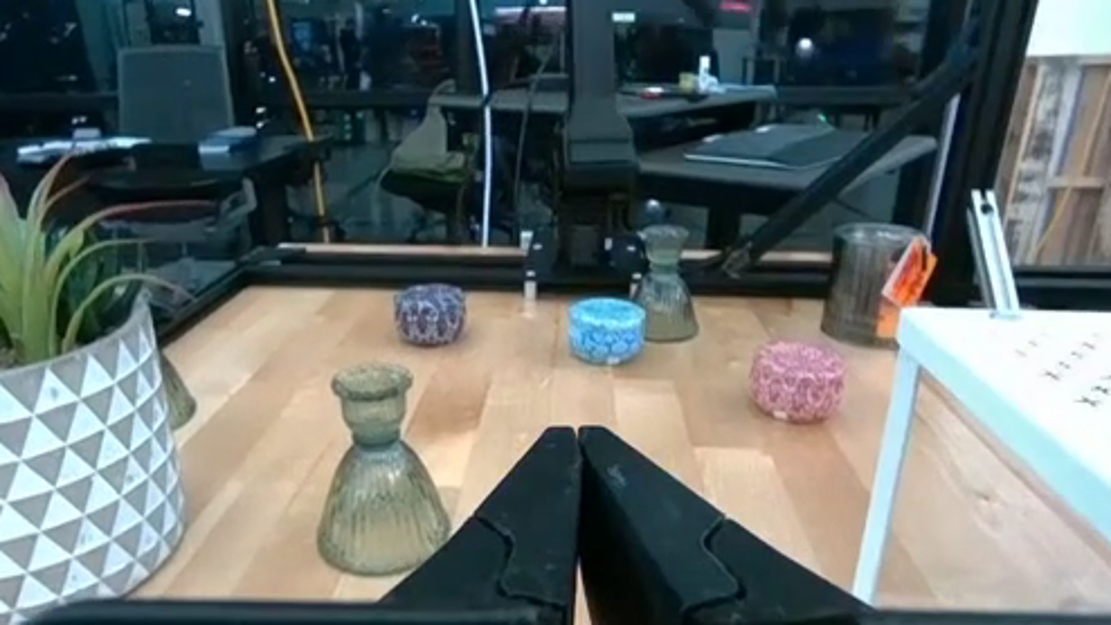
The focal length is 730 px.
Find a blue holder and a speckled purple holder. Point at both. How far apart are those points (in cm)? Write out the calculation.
Blue holder: at (603, 322), depth ≈ 58.8 cm
Speckled purple holder: at (430, 304), depth ≈ 62.9 cm
Difference across the image ≈ 14.4 cm
Depth difference = 62.9 - 58.8 = 4.1 cm
Distance = √(difference across the image² + depth difference²) = √(14.4² + 4.1²) = 15.0 cm
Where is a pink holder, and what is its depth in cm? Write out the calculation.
Location: (799, 372)
Opposite edges: (793, 422), (800, 343)
Apparent size = √((800 - 793)² + (422 - 343)²) = 79 px
True size ≈ 5.7 cm
Distance = focal length · true size / apparent size = 730 · 5.7 / 79 = 52.7 cm
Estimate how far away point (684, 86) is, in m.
1.519
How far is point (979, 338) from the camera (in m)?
0.241
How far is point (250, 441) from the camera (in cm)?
48.4
